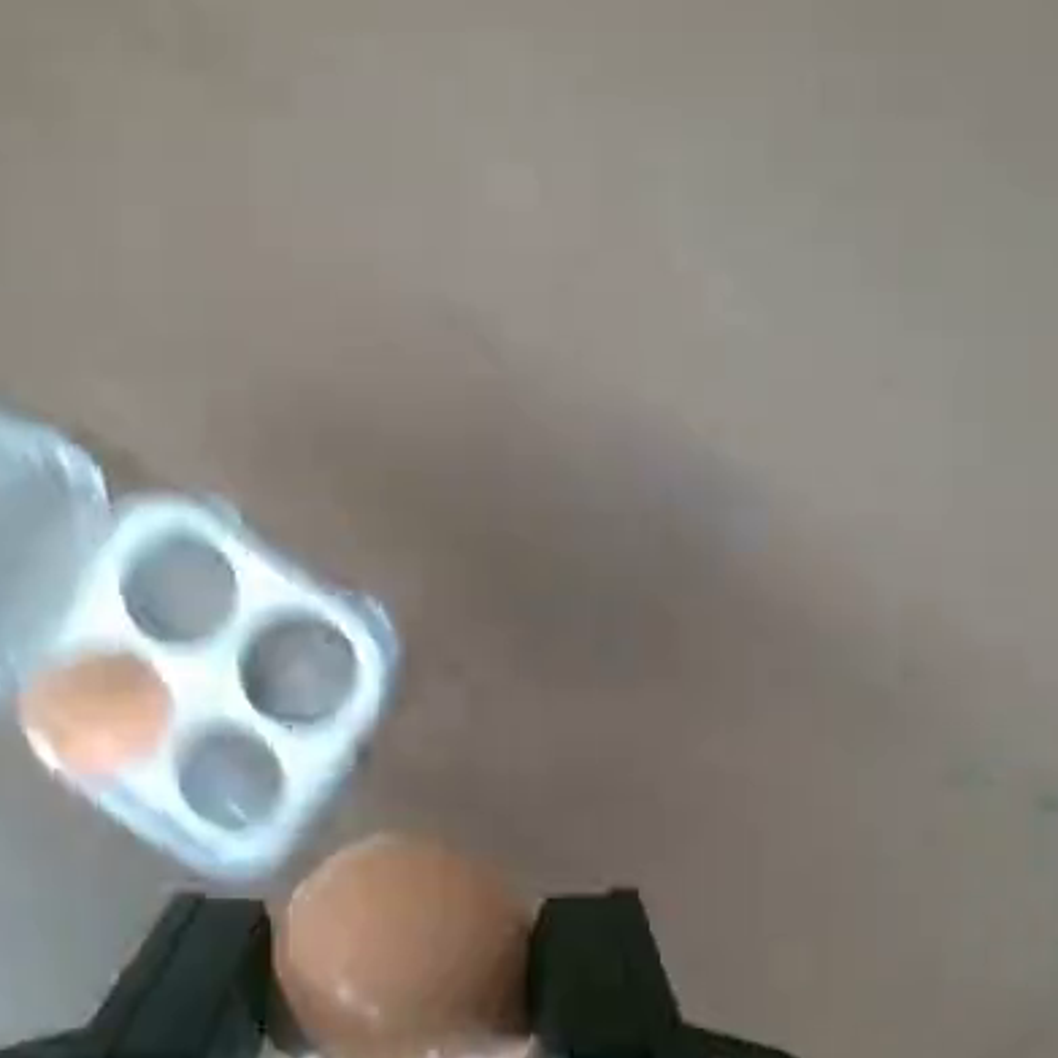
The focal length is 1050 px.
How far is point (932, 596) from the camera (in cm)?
33.4
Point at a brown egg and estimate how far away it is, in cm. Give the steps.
Position in the image: (96, 715)
Edge pixels: (31, 742), (163, 686)
Span in pixels = √((163 − 31)² + (742 − 686)²) = 143 px
True span ≈ 4.3 cm
Depth = focal length × true span ÷ span in pixels = 1050 × 4.3 ÷ 143 = 31.6 cm
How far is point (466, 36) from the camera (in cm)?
32.0
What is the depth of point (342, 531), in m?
0.356
